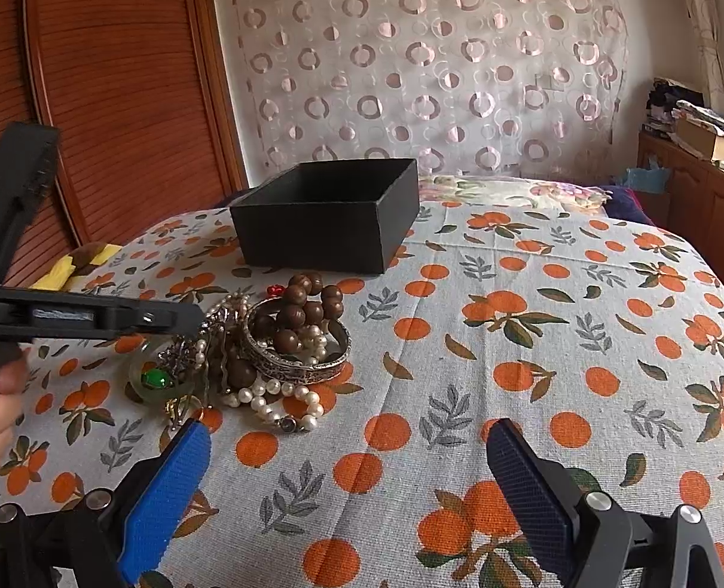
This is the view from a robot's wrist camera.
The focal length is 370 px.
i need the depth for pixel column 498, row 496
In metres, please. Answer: It's about 0.123 metres away.
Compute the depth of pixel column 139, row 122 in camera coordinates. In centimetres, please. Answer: Roughly 89.6 centimetres.
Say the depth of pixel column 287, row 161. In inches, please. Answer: Somewhere near 89.0 inches.
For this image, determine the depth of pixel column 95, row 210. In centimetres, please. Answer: 79.5 centimetres.
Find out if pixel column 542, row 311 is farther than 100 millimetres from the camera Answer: yes
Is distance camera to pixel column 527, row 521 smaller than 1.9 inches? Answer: no
